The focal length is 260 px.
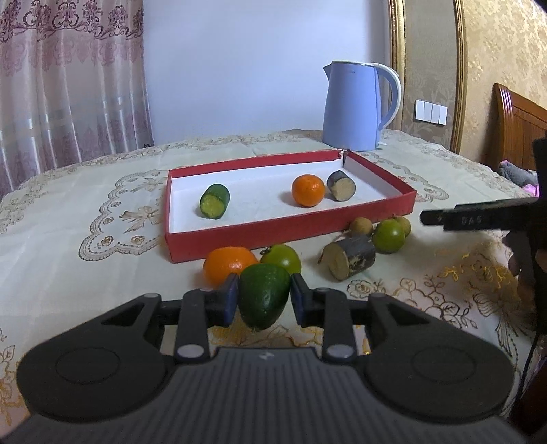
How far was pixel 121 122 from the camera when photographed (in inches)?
42.57

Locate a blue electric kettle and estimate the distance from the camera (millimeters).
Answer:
(356, 106), 550 millimeters

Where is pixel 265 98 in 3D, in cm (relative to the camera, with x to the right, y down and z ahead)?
(-0.4, -57.0, 113.5)

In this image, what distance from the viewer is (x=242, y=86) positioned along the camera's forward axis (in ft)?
3.661

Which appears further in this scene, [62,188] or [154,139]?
[154,139]

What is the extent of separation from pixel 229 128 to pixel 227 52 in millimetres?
394

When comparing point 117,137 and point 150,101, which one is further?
point 150,101

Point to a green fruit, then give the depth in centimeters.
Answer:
(389,236), 23.6 centimeters

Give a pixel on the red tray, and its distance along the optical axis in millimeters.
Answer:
(291, 229), 253 millimeters

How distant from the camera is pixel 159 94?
1157mm

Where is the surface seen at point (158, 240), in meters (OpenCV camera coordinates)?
(-0.121, 0.027, 0.268)

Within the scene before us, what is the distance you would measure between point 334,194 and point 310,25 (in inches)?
40.49

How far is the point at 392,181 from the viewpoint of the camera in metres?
0.349

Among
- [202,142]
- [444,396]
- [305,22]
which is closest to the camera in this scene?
[444,396]

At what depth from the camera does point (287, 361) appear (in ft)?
0.188

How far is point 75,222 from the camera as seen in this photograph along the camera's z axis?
29.9cm

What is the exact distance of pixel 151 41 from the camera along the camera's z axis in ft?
3.296

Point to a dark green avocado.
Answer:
(263, 299)

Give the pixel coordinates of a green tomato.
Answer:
(282, 258)

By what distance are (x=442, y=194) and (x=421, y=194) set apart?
0.182 feet

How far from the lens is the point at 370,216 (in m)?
0.283

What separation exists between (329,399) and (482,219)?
0.723 ft
